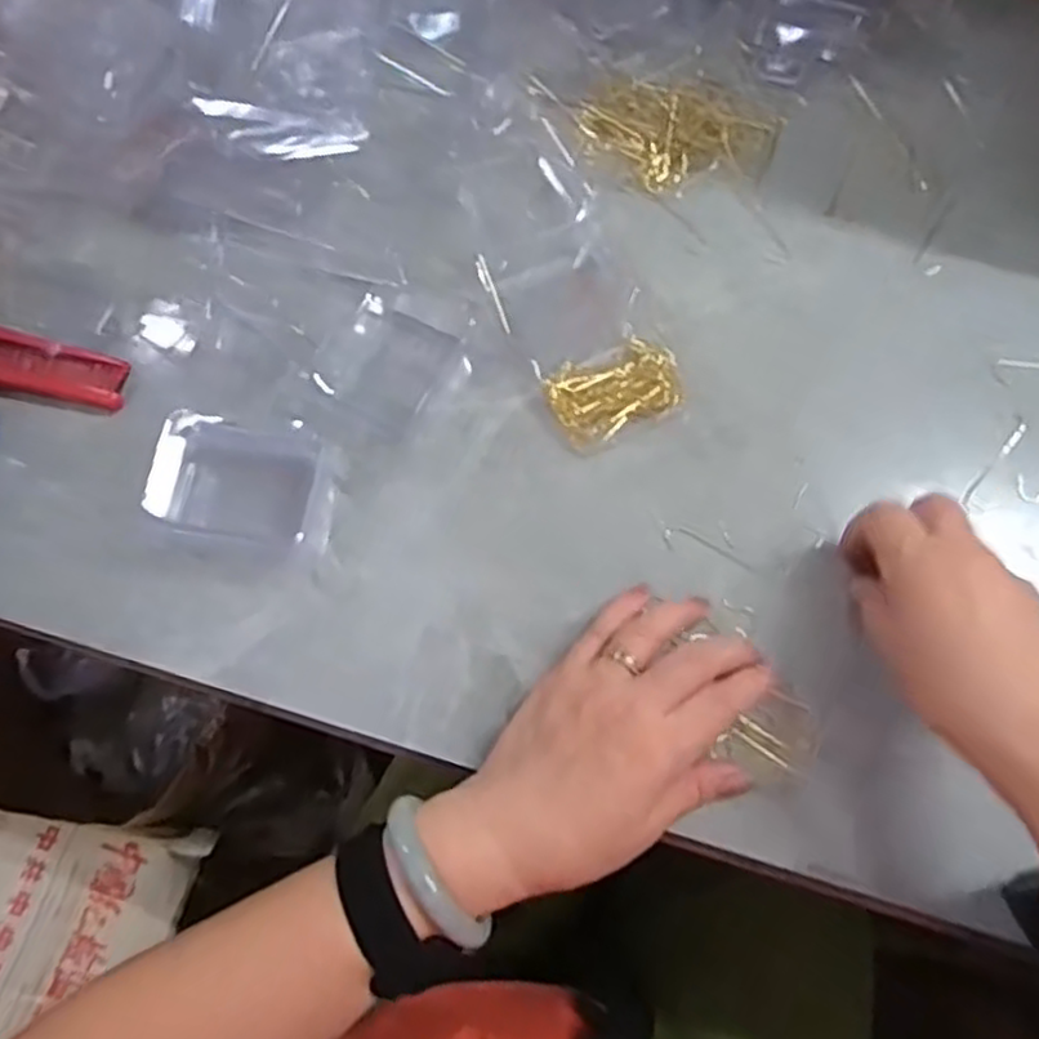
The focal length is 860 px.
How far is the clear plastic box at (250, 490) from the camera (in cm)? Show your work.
Edges: (150, 465), (335, 498)
Actual size ≈ 9.4 cm
Size in pixels = √((335 - 150)² + (498 - 465)²) = 188 px
Depth = focal length · actual size / size in pixels = 860 · 9.4 / 188 = 43.0 cm
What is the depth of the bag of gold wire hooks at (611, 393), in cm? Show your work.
Edges: (554, 418), (675, 360)
Actual size ≈ 7.1 cm
Size in pixels = √((675 - 554)² + (418 - 360)²) = 134 px
Depth = focal length · actual size / size in pixels = 860 · 7.1 / 134 = 45.6 cm
